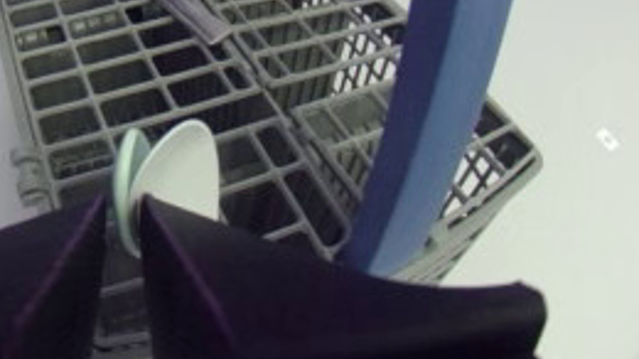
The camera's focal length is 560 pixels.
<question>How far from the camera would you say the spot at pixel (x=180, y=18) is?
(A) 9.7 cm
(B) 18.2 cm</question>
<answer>B</answer>
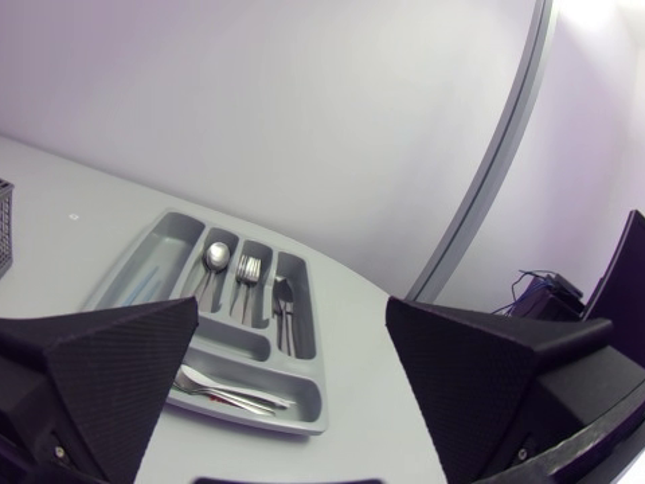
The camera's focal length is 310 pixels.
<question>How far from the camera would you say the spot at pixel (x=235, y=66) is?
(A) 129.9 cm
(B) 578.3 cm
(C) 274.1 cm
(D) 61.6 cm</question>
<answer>D</answer>
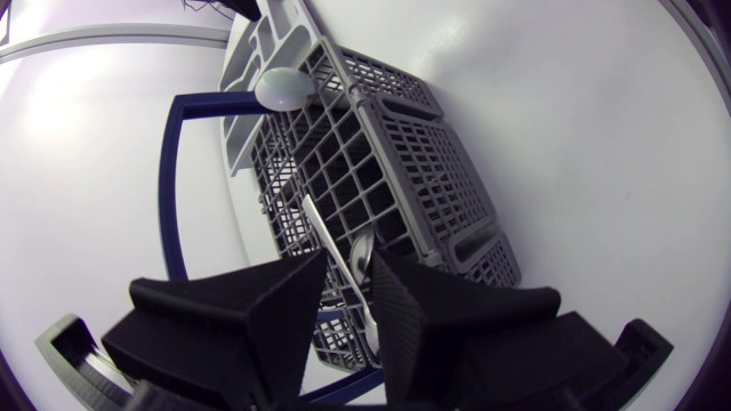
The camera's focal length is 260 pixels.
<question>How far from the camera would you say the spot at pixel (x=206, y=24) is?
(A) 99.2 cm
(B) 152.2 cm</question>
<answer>A</answer>
